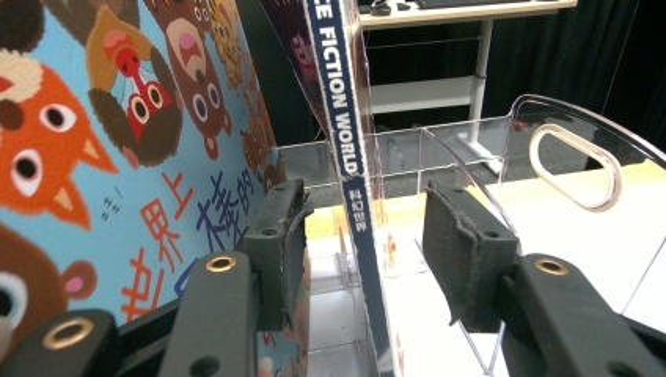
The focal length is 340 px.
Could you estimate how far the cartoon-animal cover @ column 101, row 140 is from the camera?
Roughly 9.2 centimeters
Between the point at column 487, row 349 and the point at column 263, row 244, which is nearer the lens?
The point at column 263, row 244
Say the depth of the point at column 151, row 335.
Roughly 6.4 centimeters
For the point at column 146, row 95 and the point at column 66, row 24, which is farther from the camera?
The point at column 146, row 95
